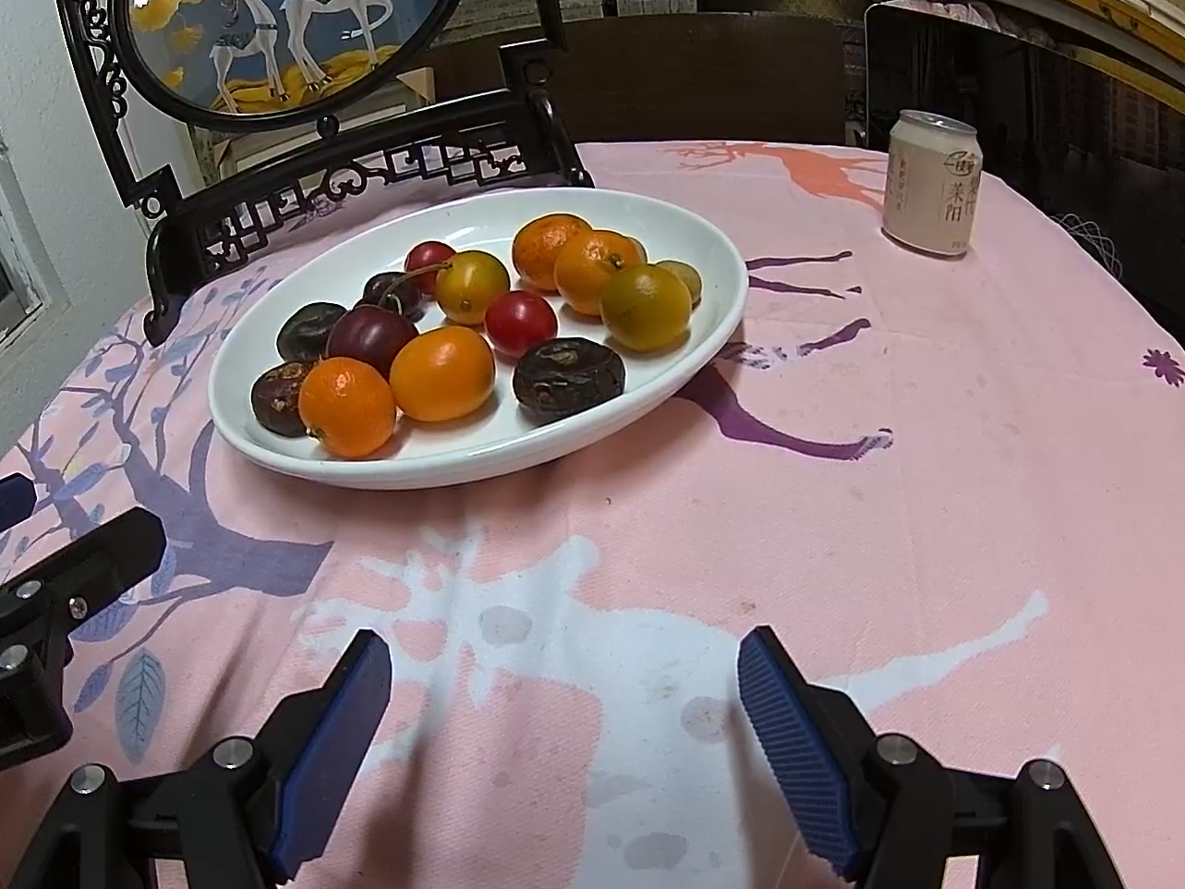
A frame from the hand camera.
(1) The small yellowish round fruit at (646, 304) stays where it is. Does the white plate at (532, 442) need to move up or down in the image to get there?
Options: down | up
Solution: up
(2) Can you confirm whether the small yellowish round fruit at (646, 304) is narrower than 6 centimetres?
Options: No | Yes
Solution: Yes
